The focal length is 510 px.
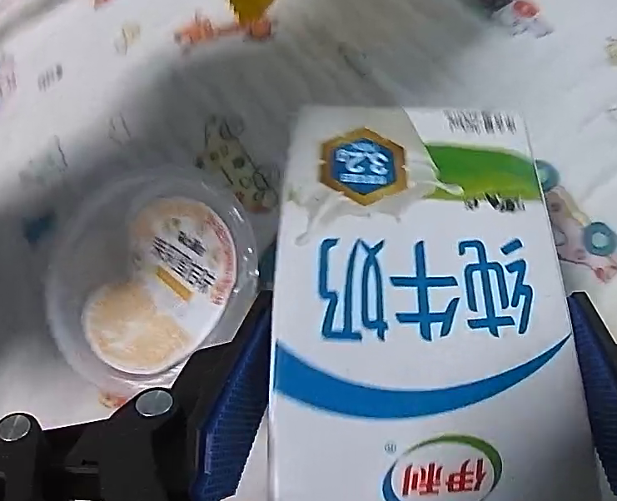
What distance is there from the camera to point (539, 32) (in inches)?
7.57

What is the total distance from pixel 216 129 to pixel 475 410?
0.149 metres

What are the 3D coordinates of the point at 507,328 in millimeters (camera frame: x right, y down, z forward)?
(40, 17, 100)

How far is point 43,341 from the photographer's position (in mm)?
175

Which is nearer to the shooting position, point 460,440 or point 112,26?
point 460,440

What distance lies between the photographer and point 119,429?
3.08 inches

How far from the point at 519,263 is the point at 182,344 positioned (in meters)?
0.087

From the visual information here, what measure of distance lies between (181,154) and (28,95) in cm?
11.3

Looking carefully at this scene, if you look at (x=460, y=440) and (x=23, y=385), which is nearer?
(x=460, y=440)

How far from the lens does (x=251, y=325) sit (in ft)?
0.352

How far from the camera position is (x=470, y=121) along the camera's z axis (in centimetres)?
12.8

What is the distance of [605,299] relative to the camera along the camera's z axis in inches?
5.65

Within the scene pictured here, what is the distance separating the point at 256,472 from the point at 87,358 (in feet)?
0.191

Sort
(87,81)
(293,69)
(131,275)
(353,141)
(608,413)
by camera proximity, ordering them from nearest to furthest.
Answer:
1. (608,413)
2. (353,141)
3. (131,275)
4. (293,69)
5. (87,81)

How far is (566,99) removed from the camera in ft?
0.576

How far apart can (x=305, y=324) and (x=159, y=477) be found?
0.151 ft

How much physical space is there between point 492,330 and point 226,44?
0.586 feet

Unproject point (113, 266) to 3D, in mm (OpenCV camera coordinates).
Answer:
(-61, 7, 153)

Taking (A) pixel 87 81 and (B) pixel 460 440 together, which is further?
(A) pixel 87 81

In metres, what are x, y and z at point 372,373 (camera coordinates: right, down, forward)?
(0.012, 0.024, 0.098)

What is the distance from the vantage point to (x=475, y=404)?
0.092m

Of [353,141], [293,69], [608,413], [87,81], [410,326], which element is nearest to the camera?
[608,413]

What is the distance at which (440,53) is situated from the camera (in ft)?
0.641
